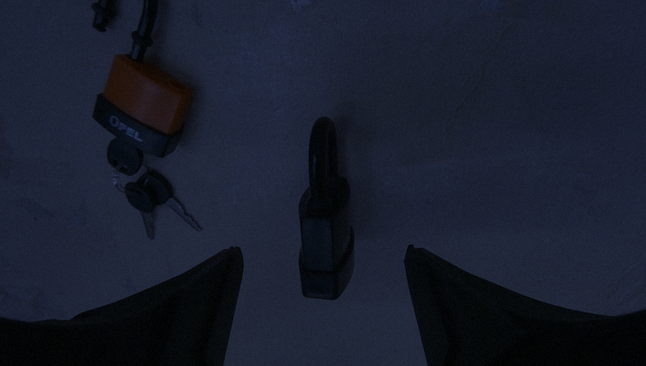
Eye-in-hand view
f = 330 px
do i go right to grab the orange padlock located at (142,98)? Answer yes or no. No
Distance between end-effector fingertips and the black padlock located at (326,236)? Around 1 centimetre, I'd say.
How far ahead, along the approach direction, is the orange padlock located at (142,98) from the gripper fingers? Around 7 centimetres to go.
